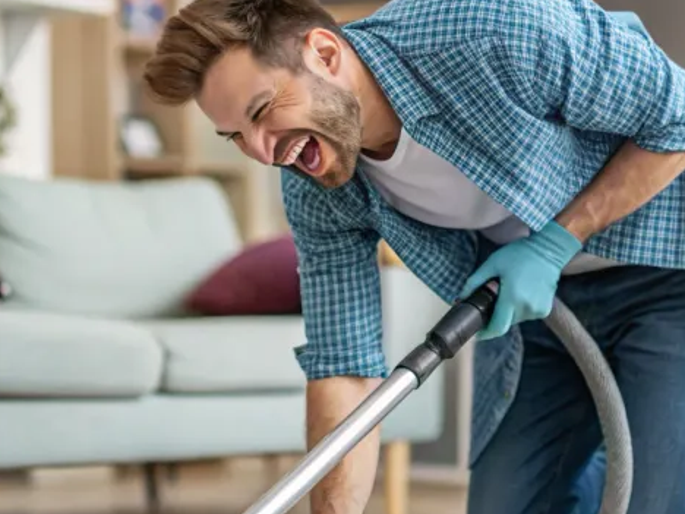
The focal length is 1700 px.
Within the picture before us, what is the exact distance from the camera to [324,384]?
6.99 feet

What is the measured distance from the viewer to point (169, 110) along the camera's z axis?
5.83 meters

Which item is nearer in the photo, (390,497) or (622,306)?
(622,306)

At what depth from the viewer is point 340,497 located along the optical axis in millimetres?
2075

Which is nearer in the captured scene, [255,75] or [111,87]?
[255,75]

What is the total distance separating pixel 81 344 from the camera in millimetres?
3182

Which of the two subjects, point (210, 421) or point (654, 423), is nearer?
point (654, 423)

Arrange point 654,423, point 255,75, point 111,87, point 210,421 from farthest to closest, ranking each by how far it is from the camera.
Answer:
point 111,87 → point 210,421 → point 654,423 → point 255,75

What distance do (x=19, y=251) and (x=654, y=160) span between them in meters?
2.16

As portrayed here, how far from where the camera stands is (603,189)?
79.6 inches

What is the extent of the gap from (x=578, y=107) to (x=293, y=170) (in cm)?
35

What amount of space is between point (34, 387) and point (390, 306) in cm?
104

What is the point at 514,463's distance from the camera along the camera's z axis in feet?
7.89

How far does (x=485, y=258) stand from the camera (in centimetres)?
225

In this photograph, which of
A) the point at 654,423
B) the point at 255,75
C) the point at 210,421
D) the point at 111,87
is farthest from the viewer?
the point at 111,87

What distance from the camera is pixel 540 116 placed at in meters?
1.97

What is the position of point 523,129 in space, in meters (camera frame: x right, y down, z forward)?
(0.21, -0.15, 1.95)

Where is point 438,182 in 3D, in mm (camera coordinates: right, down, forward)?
(115, -89, 2039)

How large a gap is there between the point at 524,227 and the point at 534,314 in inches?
7.5

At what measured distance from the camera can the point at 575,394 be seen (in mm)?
2418

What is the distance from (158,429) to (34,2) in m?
1.83

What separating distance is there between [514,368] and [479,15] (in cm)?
64

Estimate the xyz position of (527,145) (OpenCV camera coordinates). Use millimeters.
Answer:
(212, -128, 1955)
